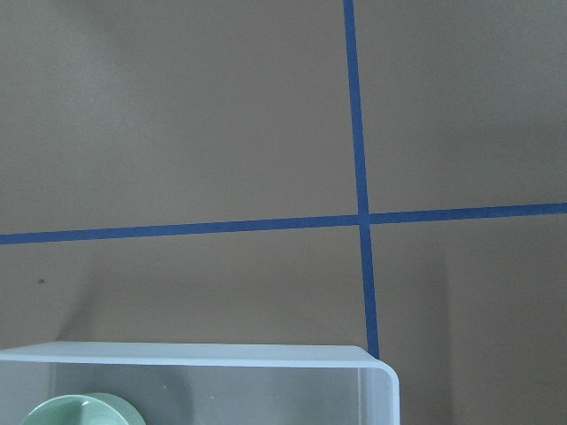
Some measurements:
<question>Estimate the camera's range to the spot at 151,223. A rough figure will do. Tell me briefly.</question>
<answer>Estimated at 16 inches.</answer>
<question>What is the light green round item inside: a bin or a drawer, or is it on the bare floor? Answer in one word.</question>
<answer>Bin</answer>
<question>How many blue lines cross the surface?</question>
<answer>There are two blue lines.</answer>
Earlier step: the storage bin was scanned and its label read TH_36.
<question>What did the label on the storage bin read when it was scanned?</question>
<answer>It read TH_36.</answer>
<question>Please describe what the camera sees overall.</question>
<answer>The camera looks down on a plain grey-brown surface with two blue lines that cross each other. At the bottom left is part of a pale, open container with rounded edges. A light green round item is partly visible inside it.</answer>
